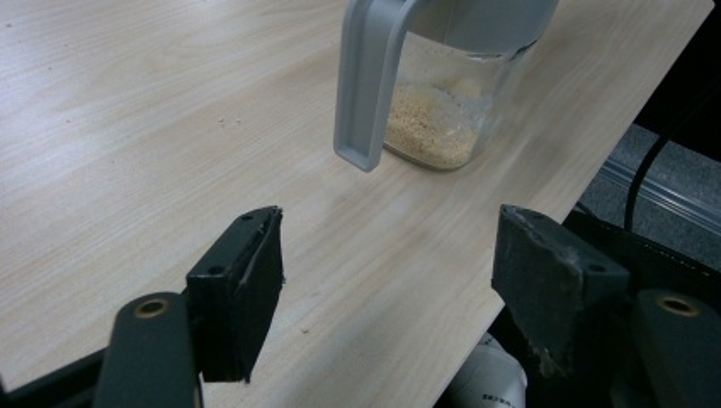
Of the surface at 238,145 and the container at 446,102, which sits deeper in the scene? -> the surface at 238,145
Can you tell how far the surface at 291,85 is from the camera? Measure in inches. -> 9.2 in
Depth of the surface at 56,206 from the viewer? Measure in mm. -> 166 mm
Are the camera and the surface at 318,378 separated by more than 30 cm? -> no
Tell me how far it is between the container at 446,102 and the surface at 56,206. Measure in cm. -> 18.1 cm
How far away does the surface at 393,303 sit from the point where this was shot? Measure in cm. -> 14.8 cm
